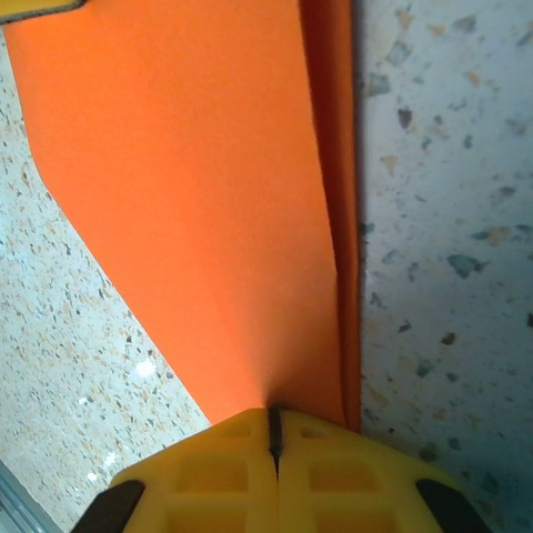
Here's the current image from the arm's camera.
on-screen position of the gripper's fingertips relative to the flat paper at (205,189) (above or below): Below.
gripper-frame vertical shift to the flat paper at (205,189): 50 mm up.
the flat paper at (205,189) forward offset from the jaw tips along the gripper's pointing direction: 11 mm.
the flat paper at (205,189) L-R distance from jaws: 14 mm to the left.
